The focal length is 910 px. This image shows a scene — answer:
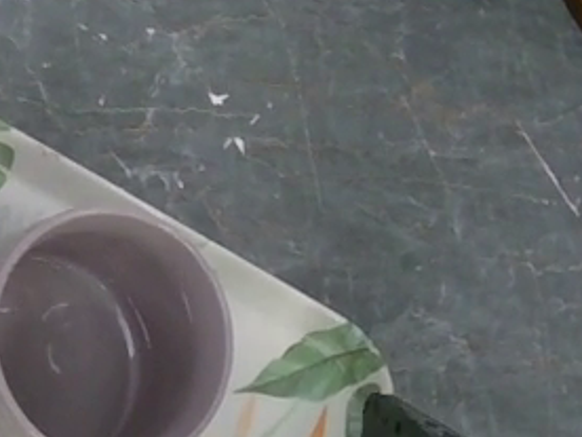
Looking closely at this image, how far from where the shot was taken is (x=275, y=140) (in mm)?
475

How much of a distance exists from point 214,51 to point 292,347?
0.497 feet

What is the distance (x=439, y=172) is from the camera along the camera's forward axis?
1.764ft

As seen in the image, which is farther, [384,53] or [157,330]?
[384,53]

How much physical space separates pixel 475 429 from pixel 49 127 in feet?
0.91

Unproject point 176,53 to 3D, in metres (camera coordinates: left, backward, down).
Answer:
(0.058, -0.453, -0.080)

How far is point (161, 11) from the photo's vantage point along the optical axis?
17.85 inches

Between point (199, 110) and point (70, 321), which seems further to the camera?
point (199, 110)

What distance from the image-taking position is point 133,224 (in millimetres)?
316

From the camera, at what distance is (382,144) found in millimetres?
517

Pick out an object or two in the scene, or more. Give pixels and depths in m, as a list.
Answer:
- pale pink cup (70, 349): 0.363 m

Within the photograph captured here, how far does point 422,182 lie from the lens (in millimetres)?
527

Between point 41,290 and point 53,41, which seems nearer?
point 41,290

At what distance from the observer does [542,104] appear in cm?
60.4

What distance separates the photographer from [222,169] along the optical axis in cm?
45.1

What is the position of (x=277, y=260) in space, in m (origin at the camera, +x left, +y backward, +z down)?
(0.009, -0.458, 0.021)

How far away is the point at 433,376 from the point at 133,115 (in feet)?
0.69

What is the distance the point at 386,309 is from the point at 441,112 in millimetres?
126
